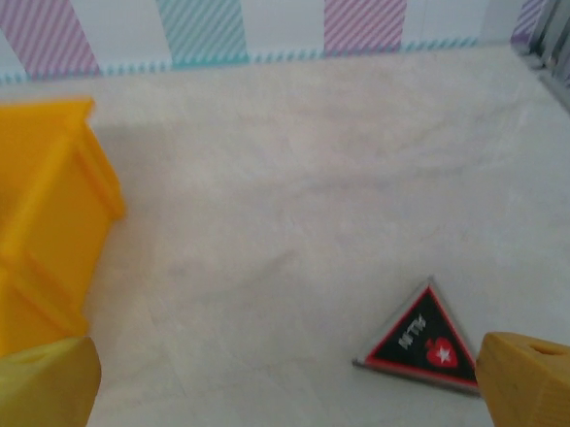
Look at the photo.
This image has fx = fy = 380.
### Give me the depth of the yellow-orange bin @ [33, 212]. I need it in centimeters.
Roughly 17.7 centimeters from the viewpoint.

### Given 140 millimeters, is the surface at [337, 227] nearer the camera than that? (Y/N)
N

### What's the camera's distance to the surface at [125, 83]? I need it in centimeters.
39.5 centimeters.

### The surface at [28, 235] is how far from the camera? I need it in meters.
Around 0.172 meters.

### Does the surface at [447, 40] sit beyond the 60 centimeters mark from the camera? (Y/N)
N

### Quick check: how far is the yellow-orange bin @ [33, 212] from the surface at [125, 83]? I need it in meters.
About 0.261 meters, straight-line.

